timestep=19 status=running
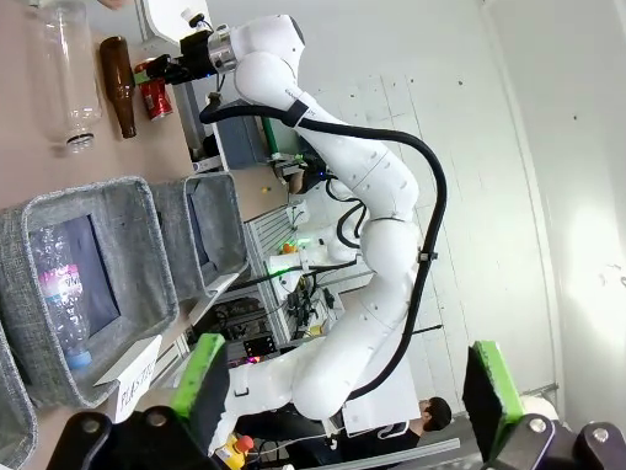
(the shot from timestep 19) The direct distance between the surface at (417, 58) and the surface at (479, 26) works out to 0.59 meters.
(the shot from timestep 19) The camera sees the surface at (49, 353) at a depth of 0.37 meters.
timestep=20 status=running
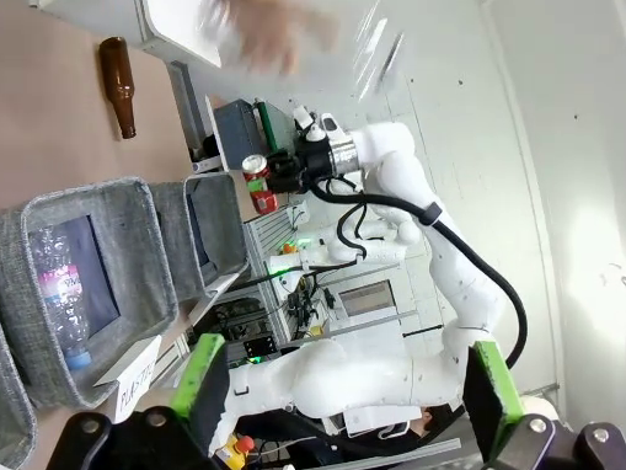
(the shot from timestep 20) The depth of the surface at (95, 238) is 0.61 meters.
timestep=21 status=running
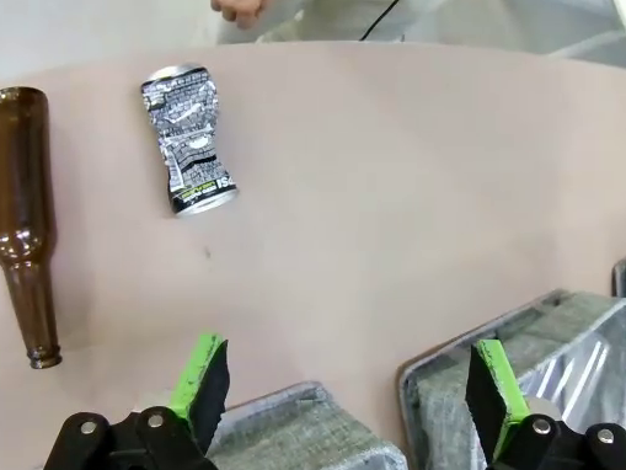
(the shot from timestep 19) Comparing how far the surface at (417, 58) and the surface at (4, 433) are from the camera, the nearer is the surface at (4, 433).
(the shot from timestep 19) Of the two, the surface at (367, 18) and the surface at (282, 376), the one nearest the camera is the surface at (282, 376).
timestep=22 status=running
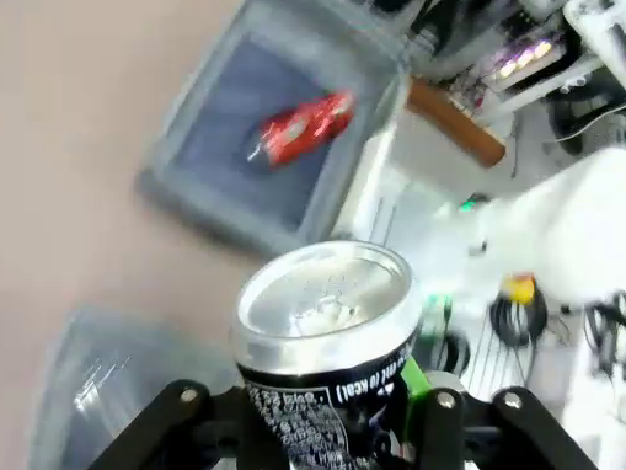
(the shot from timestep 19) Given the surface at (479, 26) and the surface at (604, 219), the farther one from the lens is the surface at (479, 26).
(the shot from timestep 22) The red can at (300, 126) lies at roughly 0.54 meters from the camera.
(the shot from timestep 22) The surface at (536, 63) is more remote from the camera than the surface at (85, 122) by 1.03 meters.
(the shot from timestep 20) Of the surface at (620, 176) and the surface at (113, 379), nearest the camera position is the surface at (113, 379).
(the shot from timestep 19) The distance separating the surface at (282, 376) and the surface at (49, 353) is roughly 0.56 meters.
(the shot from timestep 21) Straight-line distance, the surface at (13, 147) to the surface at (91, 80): 0.10 meters.
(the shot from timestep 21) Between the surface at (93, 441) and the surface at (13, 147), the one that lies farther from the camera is the surface at (13, 147).
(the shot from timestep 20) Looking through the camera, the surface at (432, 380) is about 0.84 meters away.
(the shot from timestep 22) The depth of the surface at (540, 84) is 1.47 meters.
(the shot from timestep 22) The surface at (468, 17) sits 1.56 meters from the camera.
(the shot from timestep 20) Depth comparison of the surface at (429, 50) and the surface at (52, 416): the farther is the surface at (429, 50).
